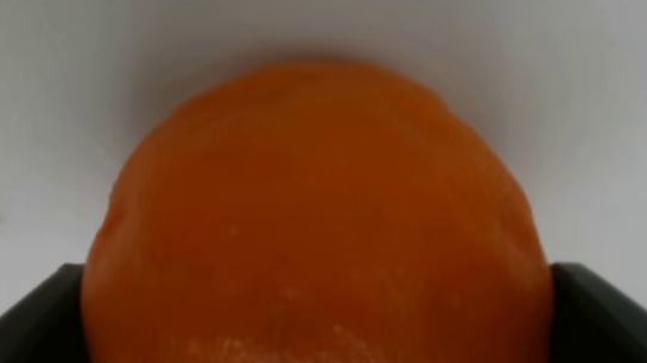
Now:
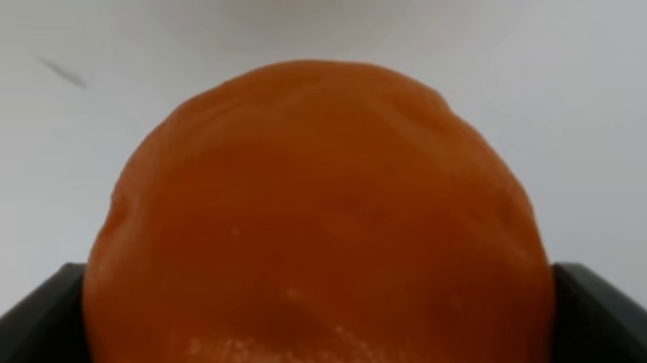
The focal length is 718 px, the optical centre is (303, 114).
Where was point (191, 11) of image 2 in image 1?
[119, 104]
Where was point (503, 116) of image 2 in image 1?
[551, 226]
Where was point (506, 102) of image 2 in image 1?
[553, 208]
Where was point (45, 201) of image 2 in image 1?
out of view
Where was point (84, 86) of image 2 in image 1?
out of view
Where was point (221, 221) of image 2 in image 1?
moved
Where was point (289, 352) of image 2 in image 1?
moved
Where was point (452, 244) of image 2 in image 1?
moved
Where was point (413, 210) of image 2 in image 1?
moved
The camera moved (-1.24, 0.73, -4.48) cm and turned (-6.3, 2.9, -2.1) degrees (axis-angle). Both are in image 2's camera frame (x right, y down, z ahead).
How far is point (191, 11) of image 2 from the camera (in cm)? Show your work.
In image 1: (119, 104)
Lens distortion: small
Corrected for the turn = (119, 104) rotated by (6.3, -2.9, 2.1) degrees = (80, 16)
Shift in x = 80 - 191 = -111 px
Pixels from centre = 80 - 303 = -223 px
Depth = (focal length * move right - pixels from centre * move ahead) / shift = (718 * (-1.24) - (-223) * (-4.48)) / (-111) = (-890.32 - 999.04) / (-111) = -1889.36 / (-111) = 17.0 cm
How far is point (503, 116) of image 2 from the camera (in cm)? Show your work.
In image 1: (551, 226)
Lens distortion: small
Corrected for the turn = (551, 226) rotated by (6.3, -2.9, 2.1) degrees = (506, 153)
Shift in y = 153 - 116 = 37 px
Pixels from centre = 153 - 114 = 39 px
Depth = (focal length * move down - pixels from centre * move ahead) / shift = (718 * 0.73 - 39 * (-4.48)) / 37 = (524.14 - (-174.72)) / 37 = 698.86 / 37 = 18.9 cm
